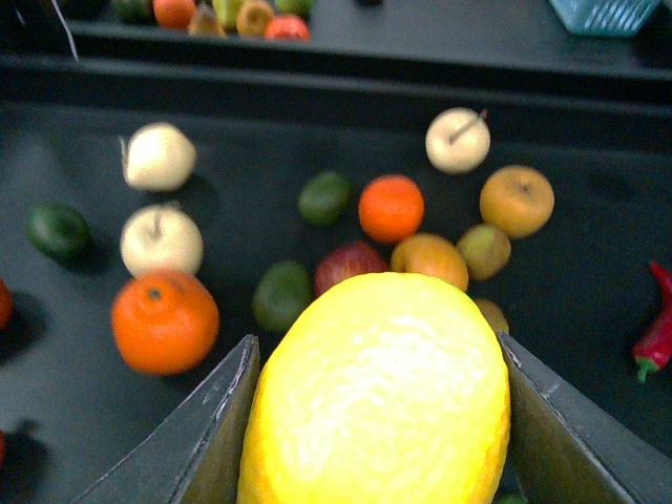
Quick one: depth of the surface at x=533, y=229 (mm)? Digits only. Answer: 535
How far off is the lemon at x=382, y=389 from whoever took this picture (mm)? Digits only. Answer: 79
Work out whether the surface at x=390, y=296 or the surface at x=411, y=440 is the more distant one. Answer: surface at x=390, y=296
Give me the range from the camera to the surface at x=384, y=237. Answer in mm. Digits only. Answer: 518
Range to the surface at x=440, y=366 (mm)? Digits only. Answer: 82
